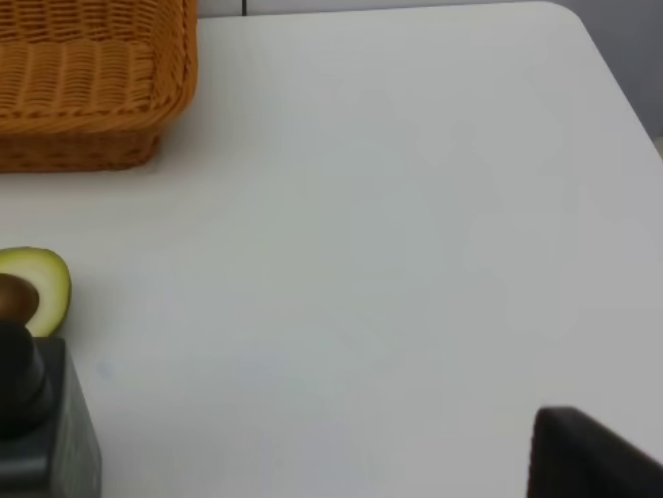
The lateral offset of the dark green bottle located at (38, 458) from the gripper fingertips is 75 millimetres to the left.
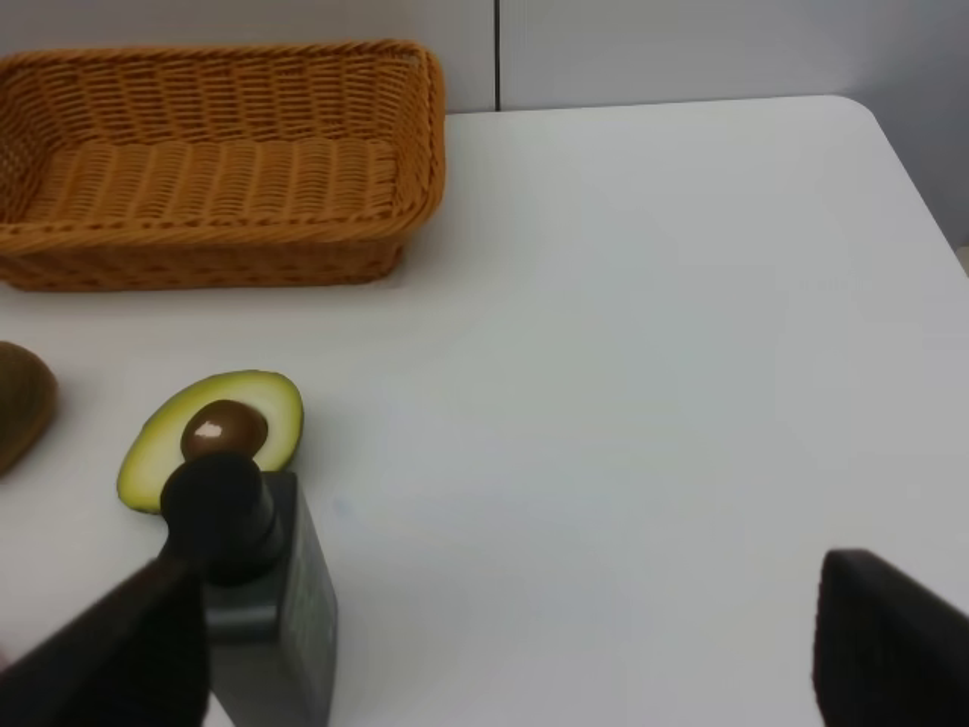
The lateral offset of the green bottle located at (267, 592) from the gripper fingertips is 75 millimetres to the left.
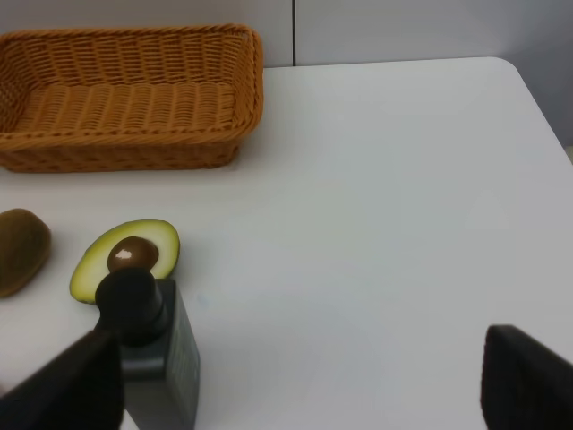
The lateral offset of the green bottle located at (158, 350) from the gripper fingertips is 75 millimetres to the left.
